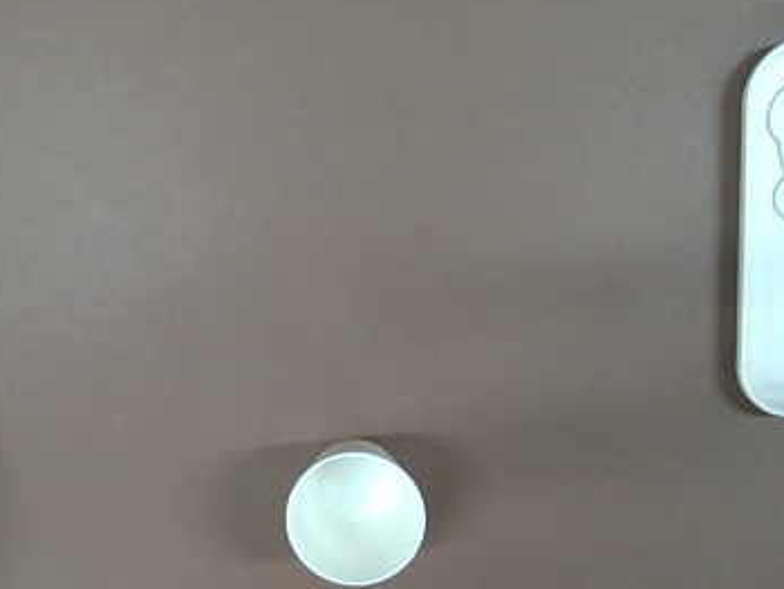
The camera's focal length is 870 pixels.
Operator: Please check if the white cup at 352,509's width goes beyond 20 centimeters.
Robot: no
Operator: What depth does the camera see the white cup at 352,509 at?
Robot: 509 millimeters
